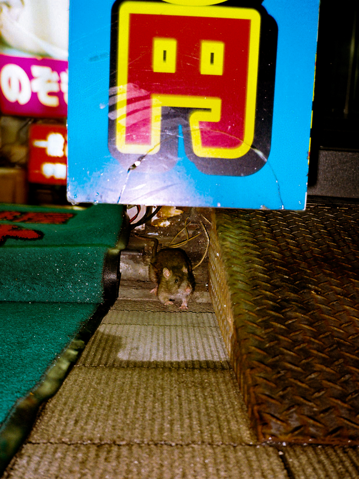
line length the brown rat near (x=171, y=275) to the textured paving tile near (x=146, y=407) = 32.8 centimeters.
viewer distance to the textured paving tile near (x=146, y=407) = 56.3 centimeters.
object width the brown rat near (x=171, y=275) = 8.9 centimeters.
